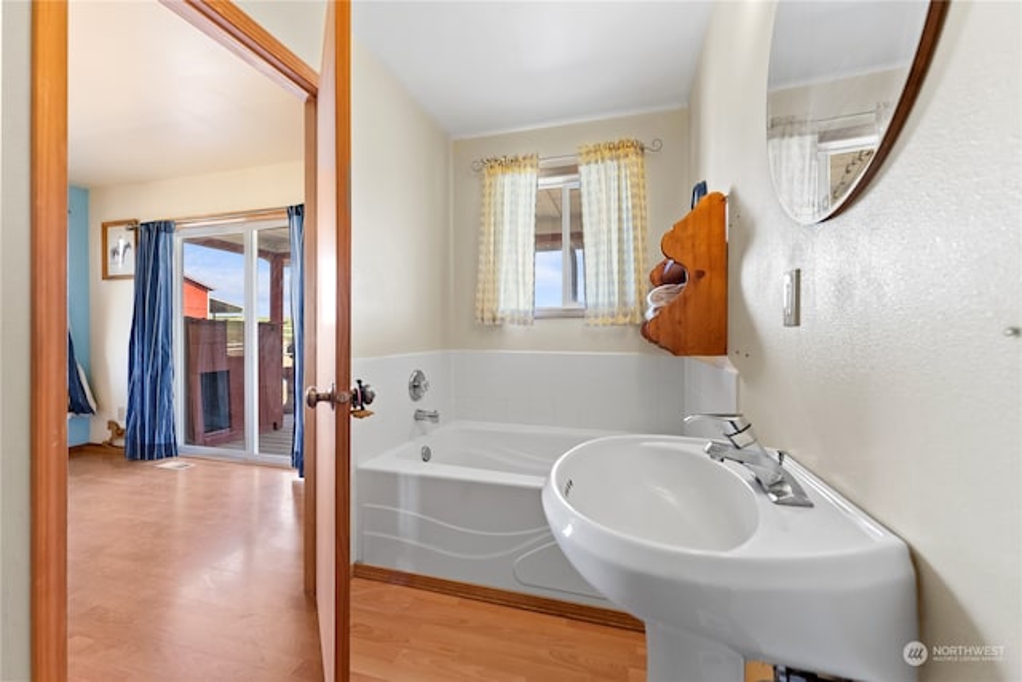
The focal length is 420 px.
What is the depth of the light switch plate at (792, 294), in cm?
90.3
